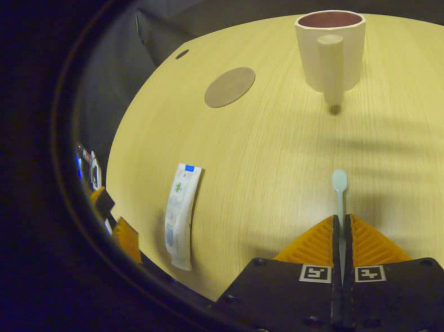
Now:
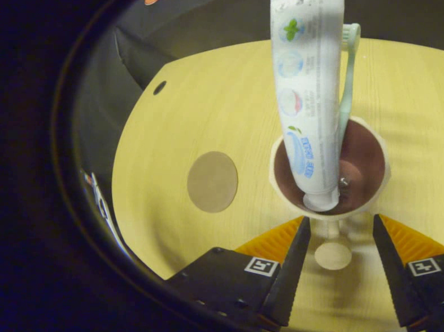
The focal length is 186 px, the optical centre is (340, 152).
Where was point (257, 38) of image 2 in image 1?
[271, 16]
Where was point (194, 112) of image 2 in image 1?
[219, 56]
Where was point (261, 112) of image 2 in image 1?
[277, 47]
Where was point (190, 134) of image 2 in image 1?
[214, 67]
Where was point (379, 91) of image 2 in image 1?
[366, 36]
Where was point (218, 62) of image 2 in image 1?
[239, 30]
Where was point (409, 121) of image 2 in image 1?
[388, 49]
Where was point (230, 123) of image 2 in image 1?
[252, 55]
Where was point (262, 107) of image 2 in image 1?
[278, 45]
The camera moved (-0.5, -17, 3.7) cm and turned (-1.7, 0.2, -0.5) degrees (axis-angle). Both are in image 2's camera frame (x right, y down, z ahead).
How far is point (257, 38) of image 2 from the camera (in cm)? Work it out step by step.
In image 1: (271, 16)
Lens distortion: too large to triangulate
Depth by eye ≈ 32.7 cm
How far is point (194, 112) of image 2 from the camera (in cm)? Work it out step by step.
In image 1: (219, 56)
Lens distortion: too large to triangulate
Depth by eye ≈ 24.7 cm
